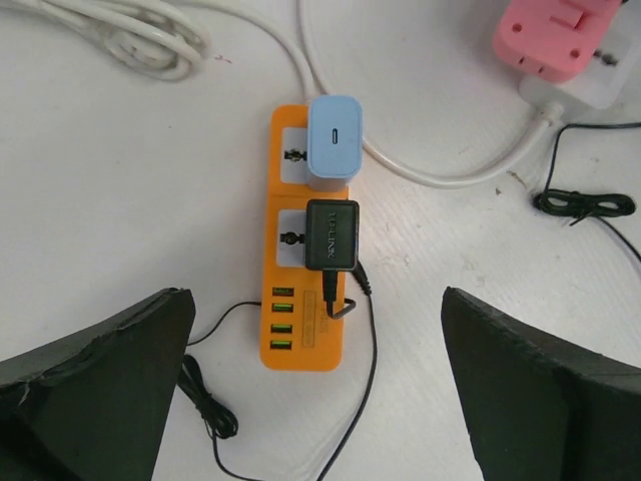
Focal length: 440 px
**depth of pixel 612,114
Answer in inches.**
11.6 inches

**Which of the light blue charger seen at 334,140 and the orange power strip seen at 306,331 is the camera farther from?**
the orange power strip

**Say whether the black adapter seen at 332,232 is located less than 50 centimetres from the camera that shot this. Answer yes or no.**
yes

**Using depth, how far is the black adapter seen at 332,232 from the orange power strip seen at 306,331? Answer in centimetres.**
7.4 centimetres

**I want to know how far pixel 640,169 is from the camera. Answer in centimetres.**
29.4 centimetres

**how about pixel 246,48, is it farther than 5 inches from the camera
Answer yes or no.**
yes

